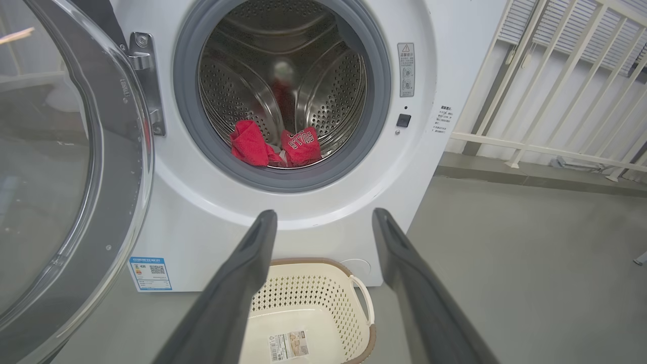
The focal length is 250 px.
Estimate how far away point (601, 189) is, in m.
1.670
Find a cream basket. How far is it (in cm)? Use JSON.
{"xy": [306, 304], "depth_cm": 60.5}
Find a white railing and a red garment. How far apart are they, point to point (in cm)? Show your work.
White railing: pixel (576, 119), depth ≈ 147.5 cm
Red garment: pixel (302, 148), depth ≈ 50.2 cm
Difference across the image ≈ 167.0 cm
Depth difference = 147.5 − 50.2 = 97.3 cm
Distance = √(difference across the image² + depth difference²) = √(167.0² + 97.3²) = 193.3 cm
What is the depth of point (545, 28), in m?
1.162
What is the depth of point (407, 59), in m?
0.376
